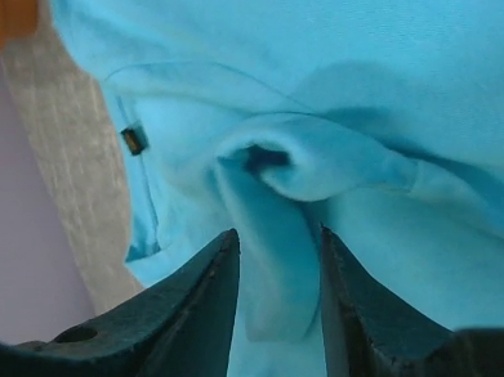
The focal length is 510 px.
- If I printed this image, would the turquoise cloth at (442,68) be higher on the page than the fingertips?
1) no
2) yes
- 2) yes
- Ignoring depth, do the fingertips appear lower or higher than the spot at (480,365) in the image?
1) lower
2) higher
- 2) higher
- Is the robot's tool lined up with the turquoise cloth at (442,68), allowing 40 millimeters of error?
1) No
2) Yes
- 1) No
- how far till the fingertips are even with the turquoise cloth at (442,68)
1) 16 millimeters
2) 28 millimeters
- 2) 28 millimeters
